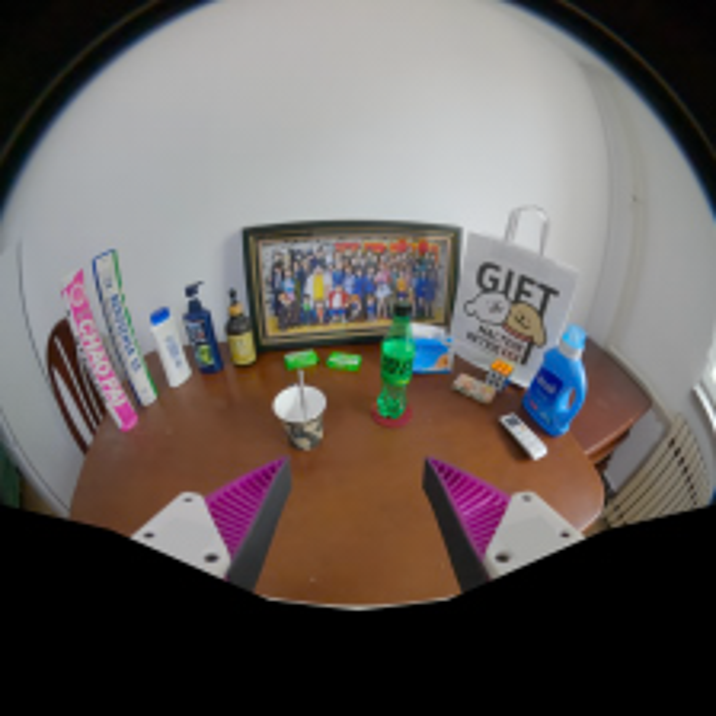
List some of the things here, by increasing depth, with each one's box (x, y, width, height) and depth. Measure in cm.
white bottle blue cap: [559, 326, 26, 32], 44.7 cm
white paper cup: [272, 387, 54, 64], 44.7 cm
white remote control: [499, 412, 48, 48], 47.8 cm
green soda bottle: [377, 300, 39, 119], 48.5 cm
blue detergent bottle: [524, 326, 64, 109], 49.2 cm
white bottle blue cap: [150, 307, 19, 19], 53.4 cm
white gift bag: [451, 208, 128, 179], 60.8 cm
dark blue pump bottle: [182, 281, 42, 93], 61.2 cm
brown glass bottle: [227, 288, 29, 80], 67.3 cm
blue tissue pack: [412, 323, 42, 51], 69.5 cm
small green packet: [284, 348, 36, 23], 71.6 cm
small green packet: [326, 352, 35, 19], 72.0 cm
framed group photo: [243, 221, 217, 127], 73.4 cm

